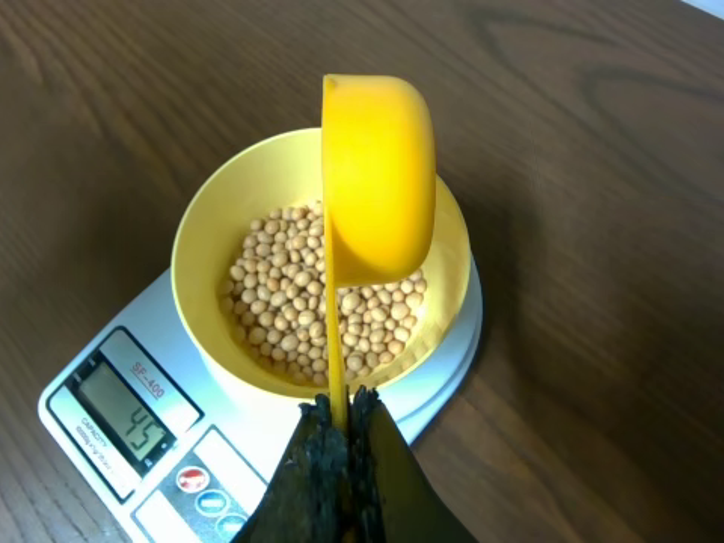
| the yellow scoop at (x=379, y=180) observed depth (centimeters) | 12 |
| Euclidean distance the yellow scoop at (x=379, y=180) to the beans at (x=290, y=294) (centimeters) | 11 |
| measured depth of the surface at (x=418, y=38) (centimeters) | 35 |
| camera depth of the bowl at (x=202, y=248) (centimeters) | 21 |
